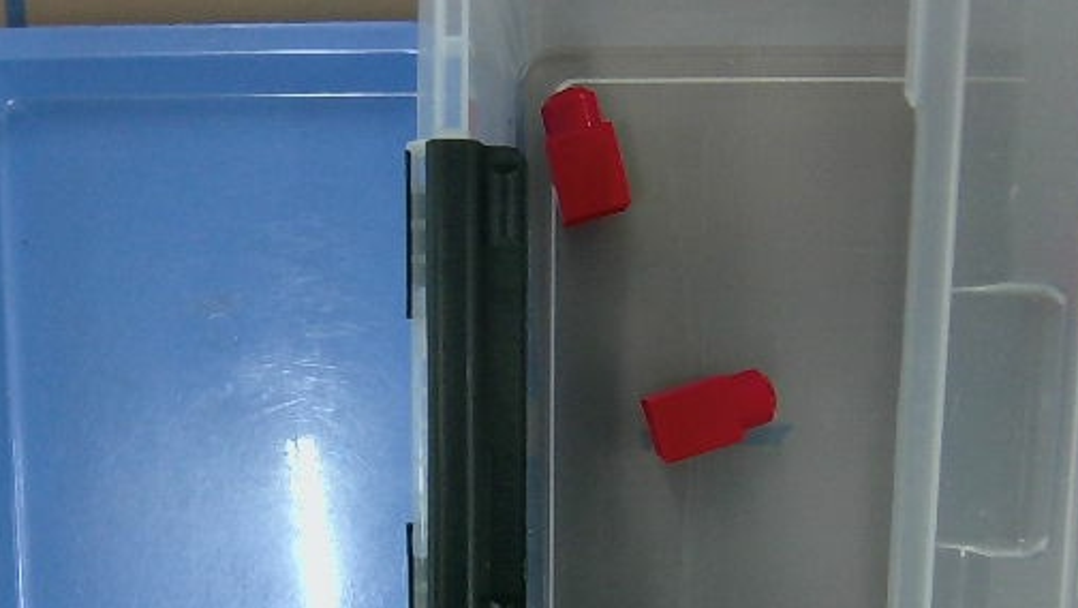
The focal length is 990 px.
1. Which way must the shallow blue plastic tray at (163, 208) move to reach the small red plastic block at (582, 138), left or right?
right
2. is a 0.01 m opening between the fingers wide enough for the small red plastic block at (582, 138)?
No.
